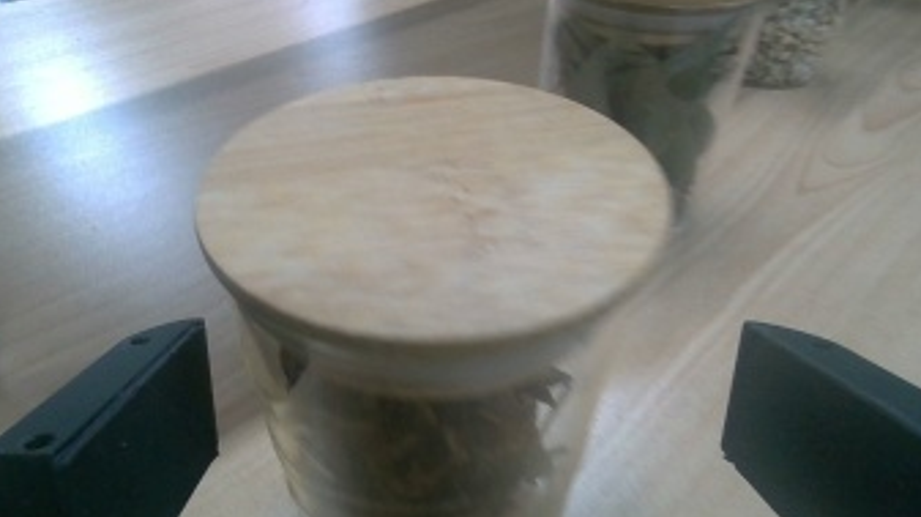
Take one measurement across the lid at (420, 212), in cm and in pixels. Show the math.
Actual size ≈ 6.4 cm
Edges: (197, 220), (667, 204)
Apparent size = √((667 - 197)² + (220 - 204)²) = 470 px
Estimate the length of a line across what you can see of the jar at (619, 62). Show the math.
Actual size ≈ 6.3 cm
Edges: (544, 36), (732, 102)
Apparent size = √((732 - 544)² + (102 - 36)²) = 199 px
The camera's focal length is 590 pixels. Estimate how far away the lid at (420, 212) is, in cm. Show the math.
Distance from the camera = focal length · actual size / apparent size = 590 · 6.4 / 470 = 8.0 cm
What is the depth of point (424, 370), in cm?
7.0
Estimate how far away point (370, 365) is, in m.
0.070
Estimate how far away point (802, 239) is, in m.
0.211
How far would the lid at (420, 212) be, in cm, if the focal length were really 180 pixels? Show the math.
Distance from the camera = focal length · actual size / apparent size = 180 · 6.4 / 470 = 2.5 cm
